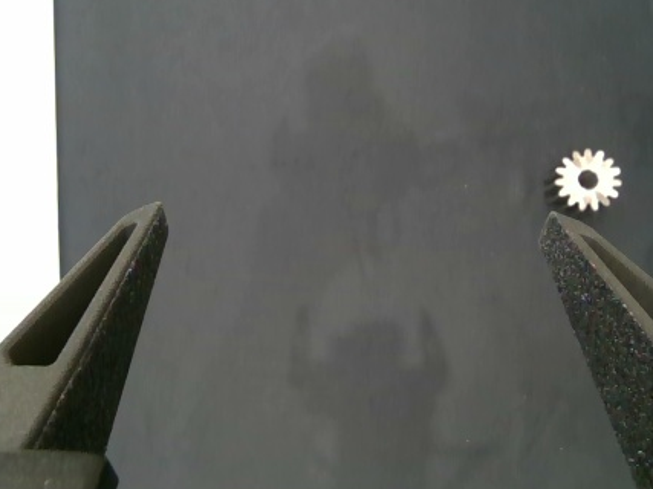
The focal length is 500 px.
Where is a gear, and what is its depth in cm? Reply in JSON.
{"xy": [586, 181], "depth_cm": 41.2}
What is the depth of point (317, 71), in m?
0.470
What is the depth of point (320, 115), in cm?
46.4
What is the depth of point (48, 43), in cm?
51.0
